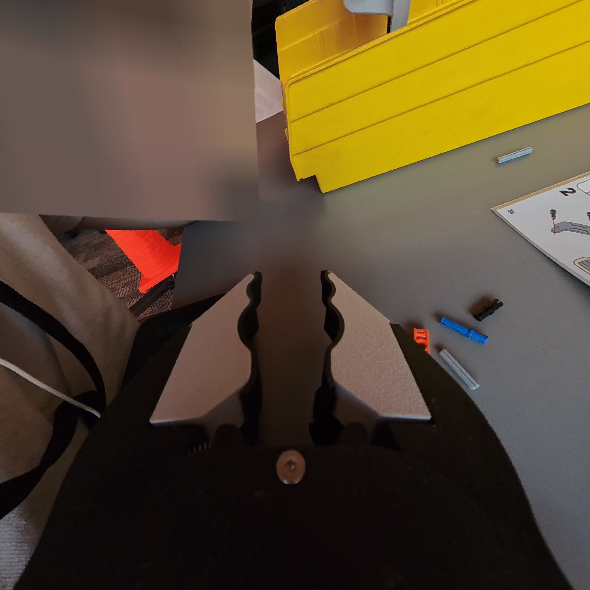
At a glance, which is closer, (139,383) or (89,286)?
(139,383)

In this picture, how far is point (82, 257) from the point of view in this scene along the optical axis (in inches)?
74.15

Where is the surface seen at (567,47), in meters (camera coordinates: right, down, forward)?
(0.186, -0.168, 0.168)

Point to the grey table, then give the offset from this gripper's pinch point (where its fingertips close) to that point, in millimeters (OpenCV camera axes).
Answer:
(399, 242), offset (83, -28, 41)

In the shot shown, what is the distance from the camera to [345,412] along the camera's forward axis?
0.07 m

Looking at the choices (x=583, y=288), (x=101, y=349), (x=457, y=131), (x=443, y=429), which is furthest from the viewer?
(x=457, y=131)

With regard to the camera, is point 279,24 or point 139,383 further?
point 279,24

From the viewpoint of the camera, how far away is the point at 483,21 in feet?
0.50

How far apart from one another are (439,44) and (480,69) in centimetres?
4.1

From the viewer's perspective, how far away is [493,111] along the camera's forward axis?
20.0cm

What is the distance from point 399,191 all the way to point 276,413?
0.21 metres

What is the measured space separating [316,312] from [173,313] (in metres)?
0.12

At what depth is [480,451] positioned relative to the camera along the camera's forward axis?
0.06 m

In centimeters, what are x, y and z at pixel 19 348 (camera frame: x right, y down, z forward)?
(-15.9, 3.1, 14.3)

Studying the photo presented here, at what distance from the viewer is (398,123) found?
0.20 m

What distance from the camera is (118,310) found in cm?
21.3

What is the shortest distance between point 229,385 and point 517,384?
14.3 cm

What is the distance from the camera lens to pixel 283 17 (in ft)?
0.93
